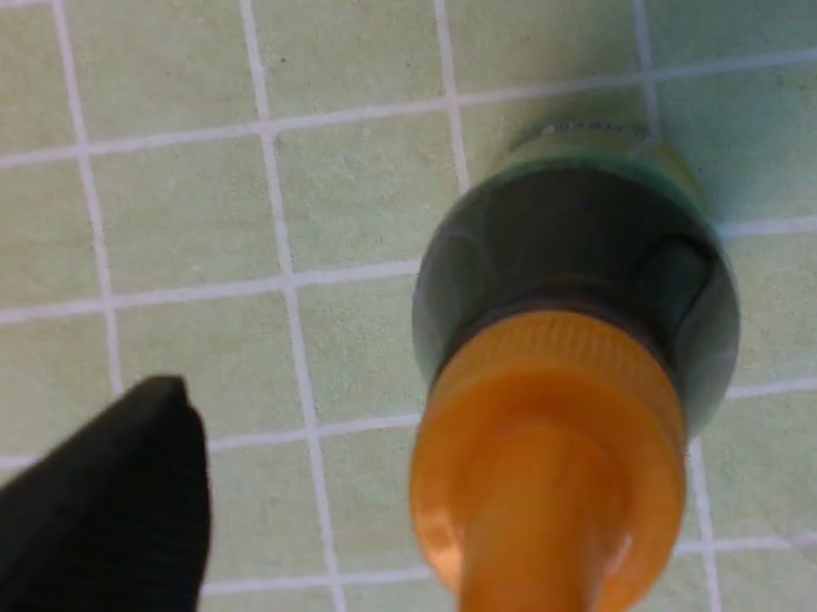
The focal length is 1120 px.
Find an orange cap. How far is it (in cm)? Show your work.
Position in the image: (550, 441)
Edge pixels: (413, 461), (682, 461)
Apparent size = 682 - 413 = 269 px
Actual size: about 2.8 cm
Depth = focal length * actual size / apparent size = 1120 * 2.8 / 269 = 11.7 cm
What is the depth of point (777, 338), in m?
0.261
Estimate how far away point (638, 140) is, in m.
0.241
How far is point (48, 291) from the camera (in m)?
0.280
